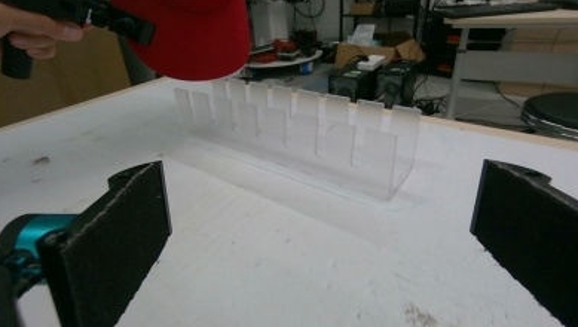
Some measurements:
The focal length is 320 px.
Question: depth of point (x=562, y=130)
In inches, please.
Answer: 36.7 in

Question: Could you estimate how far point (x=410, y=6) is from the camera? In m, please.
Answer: 2.750 m

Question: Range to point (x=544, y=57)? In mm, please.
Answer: 1550 mm

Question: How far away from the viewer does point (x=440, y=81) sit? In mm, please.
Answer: 2564 mm

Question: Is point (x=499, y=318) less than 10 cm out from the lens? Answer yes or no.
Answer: no

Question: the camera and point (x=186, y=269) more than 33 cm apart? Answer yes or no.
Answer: no

